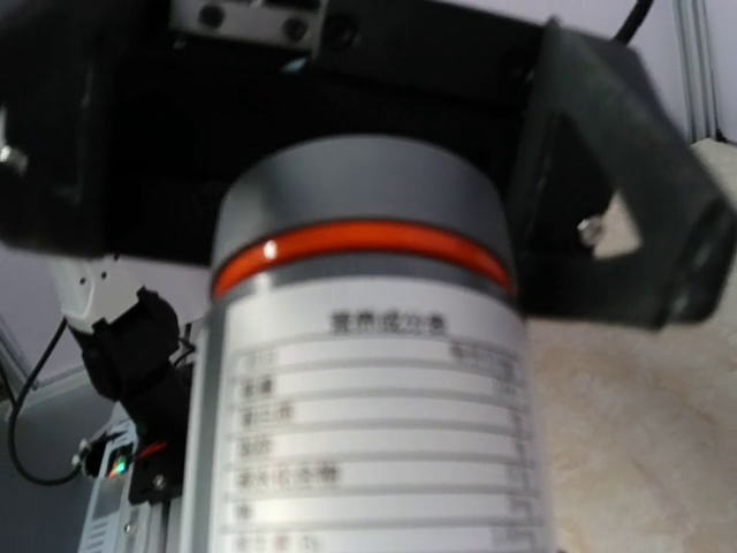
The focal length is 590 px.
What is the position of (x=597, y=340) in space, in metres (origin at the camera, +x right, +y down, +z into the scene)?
(0.199, 0.054, 0.477)

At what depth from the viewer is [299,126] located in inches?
5.09

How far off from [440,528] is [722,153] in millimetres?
809

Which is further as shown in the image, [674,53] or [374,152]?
[674,53]

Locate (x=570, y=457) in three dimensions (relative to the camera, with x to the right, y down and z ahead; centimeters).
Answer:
(14.4, 12.5, 38.3)

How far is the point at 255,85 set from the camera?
0.410 feet

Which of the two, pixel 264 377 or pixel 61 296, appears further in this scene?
pixel 61 296

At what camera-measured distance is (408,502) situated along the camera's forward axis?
0.06 meters

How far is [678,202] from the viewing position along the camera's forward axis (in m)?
0.07

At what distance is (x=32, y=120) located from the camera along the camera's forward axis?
94mm

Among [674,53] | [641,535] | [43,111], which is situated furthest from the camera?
[674,53]

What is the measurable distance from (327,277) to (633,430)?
38.2cm

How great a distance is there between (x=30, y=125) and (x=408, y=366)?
80 mm

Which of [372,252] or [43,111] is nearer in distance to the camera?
[372,252]

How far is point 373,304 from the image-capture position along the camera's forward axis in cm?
6.8

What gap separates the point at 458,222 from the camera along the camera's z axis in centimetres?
7.9

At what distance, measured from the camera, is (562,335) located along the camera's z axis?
49.8 centimetres

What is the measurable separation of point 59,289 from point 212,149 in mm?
394

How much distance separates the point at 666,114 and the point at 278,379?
7.4 cm

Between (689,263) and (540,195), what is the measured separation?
0.168 feet

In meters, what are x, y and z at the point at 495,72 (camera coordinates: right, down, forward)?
(0.029, -0.045, 0.124)

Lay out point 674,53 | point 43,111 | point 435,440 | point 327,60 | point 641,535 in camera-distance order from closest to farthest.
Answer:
point 435,440, point 43,111, point 327,60, point 641,535, point 674,53

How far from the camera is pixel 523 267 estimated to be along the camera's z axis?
0.12m
